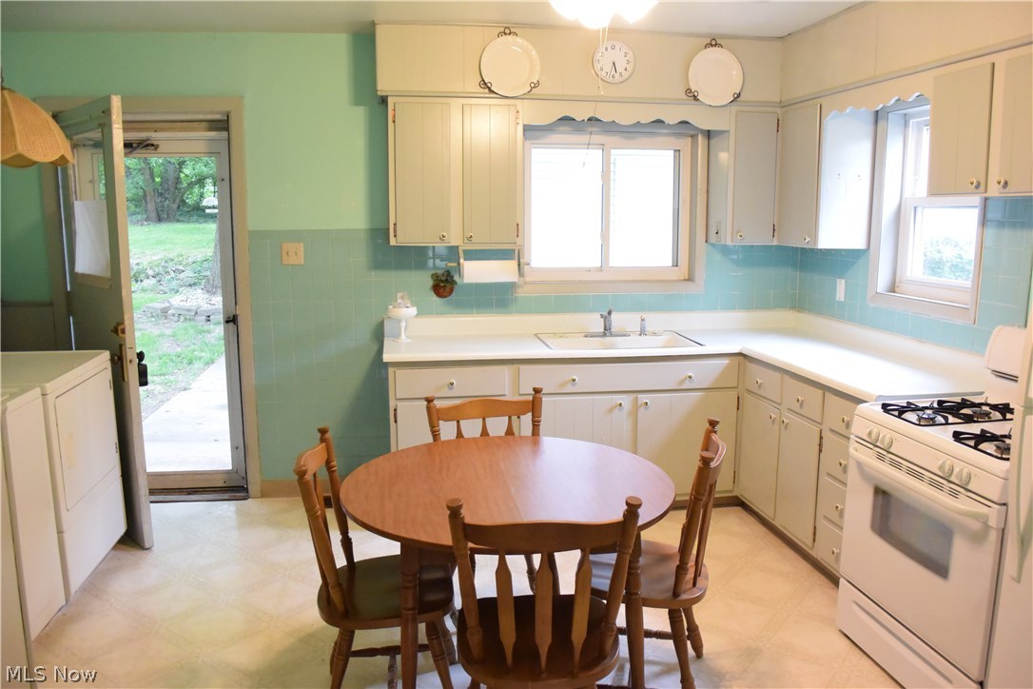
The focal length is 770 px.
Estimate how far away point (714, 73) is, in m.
4.055
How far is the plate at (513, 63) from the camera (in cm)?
390.1
